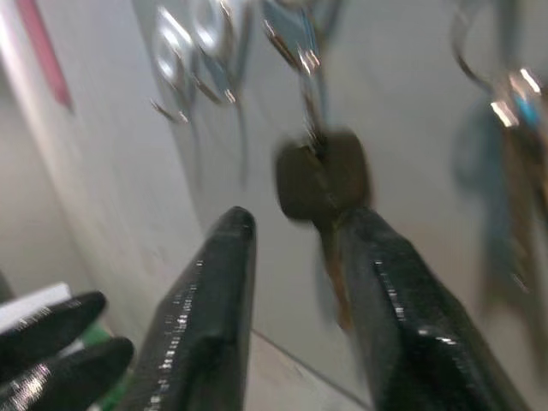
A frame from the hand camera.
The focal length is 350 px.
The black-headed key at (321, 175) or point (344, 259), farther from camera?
The black-headed key at (321, 175)

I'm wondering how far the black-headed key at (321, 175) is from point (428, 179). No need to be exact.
3 cm

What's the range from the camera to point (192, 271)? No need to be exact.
7 cm

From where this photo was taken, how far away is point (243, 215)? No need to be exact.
9 cm

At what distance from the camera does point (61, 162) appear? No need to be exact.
80 cm

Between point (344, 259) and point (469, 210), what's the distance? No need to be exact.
4 cm

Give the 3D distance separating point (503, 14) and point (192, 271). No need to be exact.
9 cm

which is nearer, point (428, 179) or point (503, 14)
Point (503, 14)

